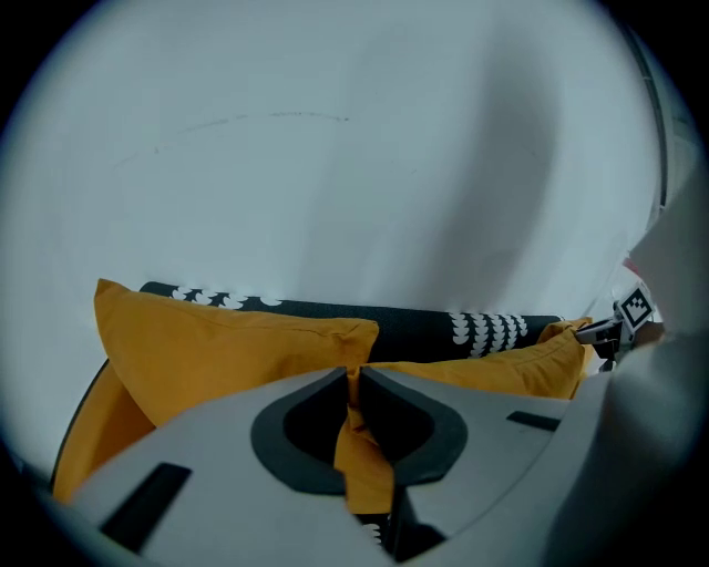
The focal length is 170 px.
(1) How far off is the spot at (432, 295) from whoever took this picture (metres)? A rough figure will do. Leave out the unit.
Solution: 0.32
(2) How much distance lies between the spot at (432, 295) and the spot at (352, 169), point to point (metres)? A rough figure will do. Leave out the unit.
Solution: 0.27
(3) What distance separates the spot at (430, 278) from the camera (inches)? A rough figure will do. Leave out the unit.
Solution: 12
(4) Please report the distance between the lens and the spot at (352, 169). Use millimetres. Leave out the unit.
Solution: 202
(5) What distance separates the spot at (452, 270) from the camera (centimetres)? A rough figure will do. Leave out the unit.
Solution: 29
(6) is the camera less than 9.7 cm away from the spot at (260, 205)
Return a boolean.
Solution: false
